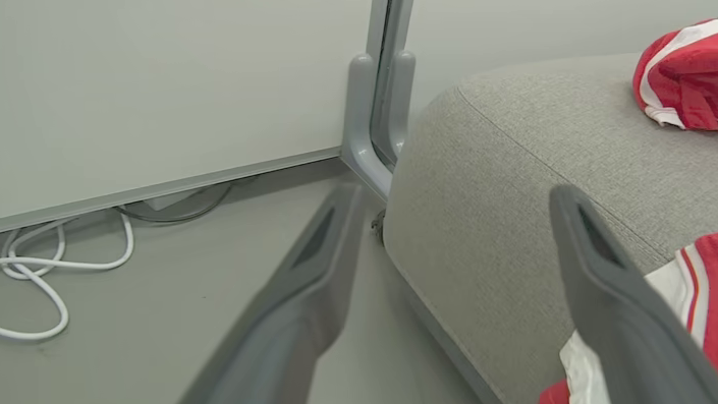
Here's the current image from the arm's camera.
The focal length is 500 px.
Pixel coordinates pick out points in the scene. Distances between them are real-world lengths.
[INFO] the spot at (x=431, y=141) to the spot at (x=660, y=122) straight line: 21.9 cm
[INFO] nearer the camera, the spot at (x=660, y=122) or the spot at (x=642, y=48): the spot at (x=660, y=122)
[INFO] less depth (the spot at (x=31, y=298) vs the spot at (x=86, y=23)): the spot at (x=86, y=23)
[INFO] camera depth of the spot at (x=431, y=141): 50.0 cm
[INFO] the spot at (x=47, y=369) depth: 61.3 cm
